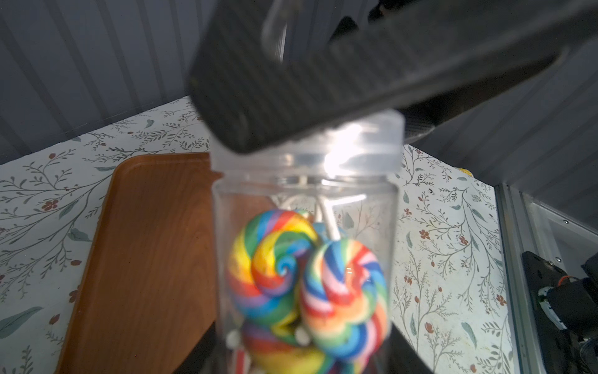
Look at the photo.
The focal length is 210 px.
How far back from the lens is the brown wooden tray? 23.0 centimeters
